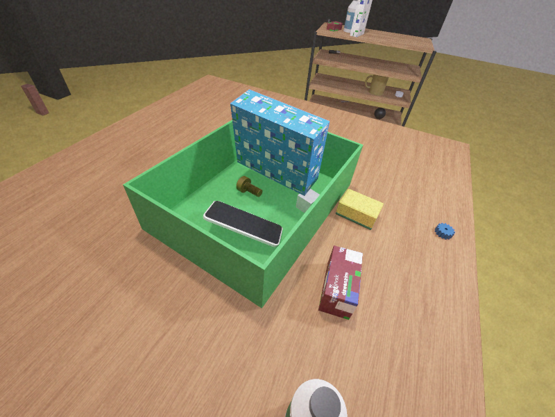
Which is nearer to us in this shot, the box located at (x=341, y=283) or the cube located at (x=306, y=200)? The box
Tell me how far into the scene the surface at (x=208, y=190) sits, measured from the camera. 26.1 inches
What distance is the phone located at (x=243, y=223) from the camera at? 21.5 inches
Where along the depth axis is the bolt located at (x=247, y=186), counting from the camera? 25.2 inches
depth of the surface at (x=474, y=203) 65.0 inches
